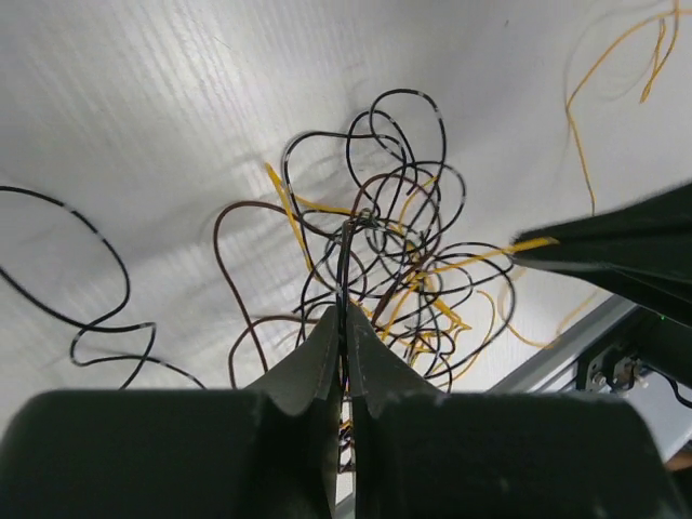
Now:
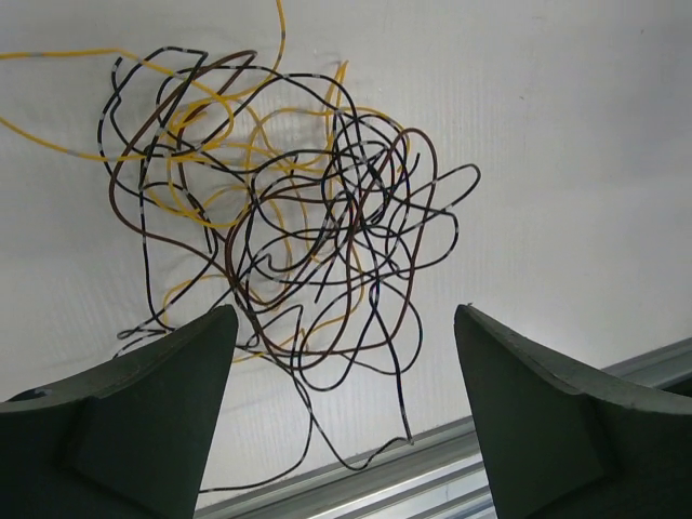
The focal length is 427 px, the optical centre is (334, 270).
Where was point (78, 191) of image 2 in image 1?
out of view
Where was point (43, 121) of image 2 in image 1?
out of view
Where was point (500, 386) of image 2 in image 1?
on the gripper
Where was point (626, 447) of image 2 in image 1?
on the gripper
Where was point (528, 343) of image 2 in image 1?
on the gripper
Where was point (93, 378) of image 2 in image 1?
on the gripper
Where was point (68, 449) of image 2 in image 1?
on the gripper
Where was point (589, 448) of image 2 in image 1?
on the gripper
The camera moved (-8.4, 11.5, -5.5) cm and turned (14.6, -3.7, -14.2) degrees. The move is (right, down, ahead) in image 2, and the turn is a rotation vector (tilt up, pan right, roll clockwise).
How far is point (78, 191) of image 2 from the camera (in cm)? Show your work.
In image 1: out of view, so can't triangulate
Depth: about 19.0 cm
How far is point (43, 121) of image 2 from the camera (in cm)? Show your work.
In image 1: out of view, so can't triangulate
Depth: about 17.8 cm
